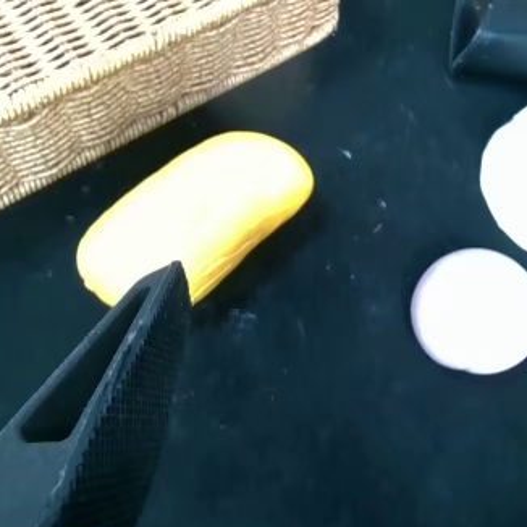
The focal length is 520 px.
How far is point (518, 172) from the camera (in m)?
0.311
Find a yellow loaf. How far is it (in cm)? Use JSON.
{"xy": [207, 207], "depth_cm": 23.7}
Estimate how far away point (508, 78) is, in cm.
34.8
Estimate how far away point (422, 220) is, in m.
0.313
